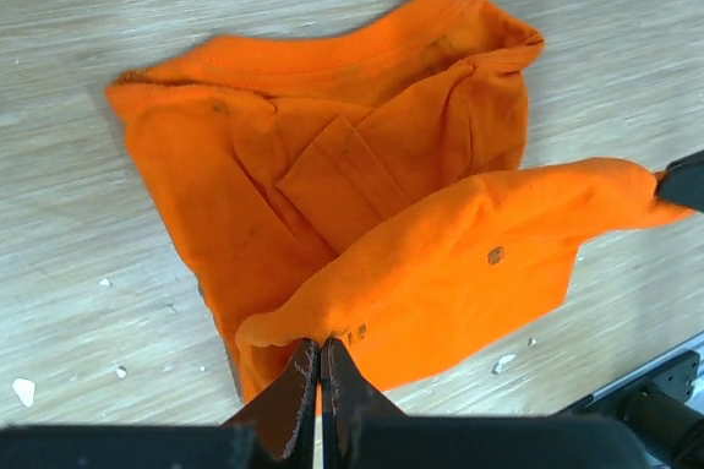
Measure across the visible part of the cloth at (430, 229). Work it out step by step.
Actual size ~ 16.9 cm
Edge pixels: (340, 36), (484, 344)
Size in the image = sqrt((484 - 340)**2 + (344 - 36)**2) = 340 px
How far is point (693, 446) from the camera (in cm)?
43.9
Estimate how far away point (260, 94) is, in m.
0.238
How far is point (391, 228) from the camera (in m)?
0.172
